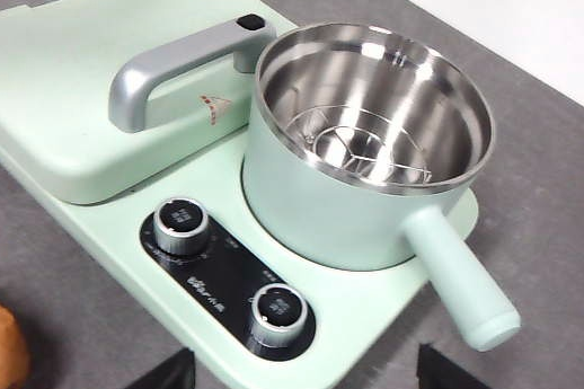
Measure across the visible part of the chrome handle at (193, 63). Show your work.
Real span ≈ 13.3 cm
Edge pixels: (108, 109), (270, 23)
Span in pixels = √((270 - 108)² + (109 - 23)²) = 183 px
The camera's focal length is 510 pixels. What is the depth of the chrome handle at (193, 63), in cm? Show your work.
Depth = focal length × real span / span in pixels = 510 × 13.3 / 183 = 37.1 cm
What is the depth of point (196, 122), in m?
0.360
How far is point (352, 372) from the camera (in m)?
0.363
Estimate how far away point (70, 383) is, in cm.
31.8
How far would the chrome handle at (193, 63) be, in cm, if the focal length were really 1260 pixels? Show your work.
Depth = focal length × real span / span in pixels = 1260 × 13.3 / 183 = 91.6 cm
